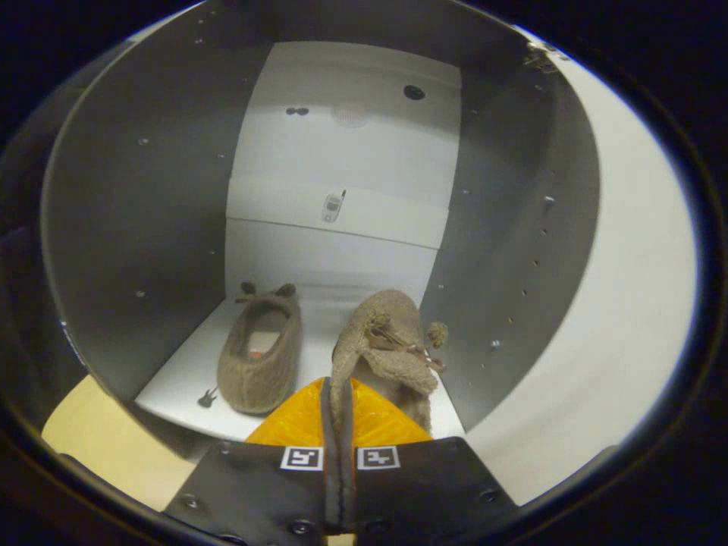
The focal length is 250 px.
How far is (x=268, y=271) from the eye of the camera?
369mm

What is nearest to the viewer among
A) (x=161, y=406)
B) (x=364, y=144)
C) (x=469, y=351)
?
(x=161, y=406)

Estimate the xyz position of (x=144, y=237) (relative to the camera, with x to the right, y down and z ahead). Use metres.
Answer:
(-0.198, -0.041, 0.159)

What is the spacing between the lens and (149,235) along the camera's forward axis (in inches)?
6.50

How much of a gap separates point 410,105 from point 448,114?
63mm

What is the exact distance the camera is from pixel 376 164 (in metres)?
0.328

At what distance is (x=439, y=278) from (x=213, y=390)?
326 mm

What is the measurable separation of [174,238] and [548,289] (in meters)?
0.347

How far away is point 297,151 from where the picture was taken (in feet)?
1.021

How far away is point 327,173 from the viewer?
327mm

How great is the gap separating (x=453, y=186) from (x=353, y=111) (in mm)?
199

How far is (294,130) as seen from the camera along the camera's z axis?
29.9 centimetres

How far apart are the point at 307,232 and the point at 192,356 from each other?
0.810 ft

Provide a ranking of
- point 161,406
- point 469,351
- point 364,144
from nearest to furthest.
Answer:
point 161,406 < point 469,351 < point 364,144

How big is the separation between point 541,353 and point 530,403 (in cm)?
4.2

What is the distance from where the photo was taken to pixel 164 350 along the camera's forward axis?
7.81 inches

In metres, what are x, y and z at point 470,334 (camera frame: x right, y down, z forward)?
(0.113, 0.072, 0.237)

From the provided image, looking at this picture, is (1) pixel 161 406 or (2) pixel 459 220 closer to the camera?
(1) pixel 161 406

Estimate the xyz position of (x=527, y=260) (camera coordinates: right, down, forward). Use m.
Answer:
(0.134, -0.013, 0.172)

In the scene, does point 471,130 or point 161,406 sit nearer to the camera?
point 161,406

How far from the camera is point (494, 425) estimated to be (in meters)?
0.144

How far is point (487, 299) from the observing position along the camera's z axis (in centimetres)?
22.2

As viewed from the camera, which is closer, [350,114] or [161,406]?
[161,406]
